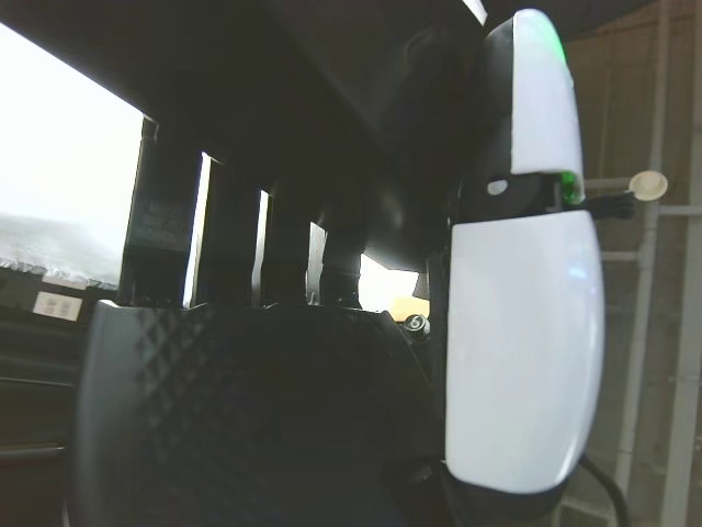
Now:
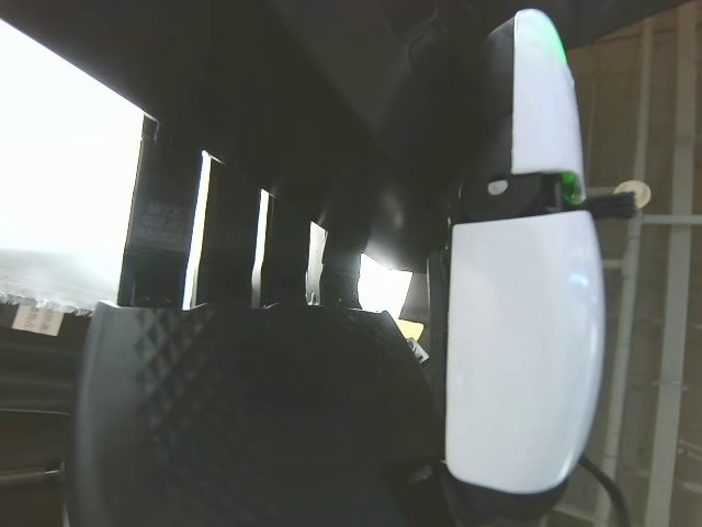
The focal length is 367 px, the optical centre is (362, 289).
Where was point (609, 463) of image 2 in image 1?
[624, 459]
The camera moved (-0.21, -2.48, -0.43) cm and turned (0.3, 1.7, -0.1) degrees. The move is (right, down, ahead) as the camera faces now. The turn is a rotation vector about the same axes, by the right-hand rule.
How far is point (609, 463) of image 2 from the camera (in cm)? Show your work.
Match in image 1: (624, 459)
Lens distortion: too large to triangulate
Estimated depth ≈ 197.7 cm
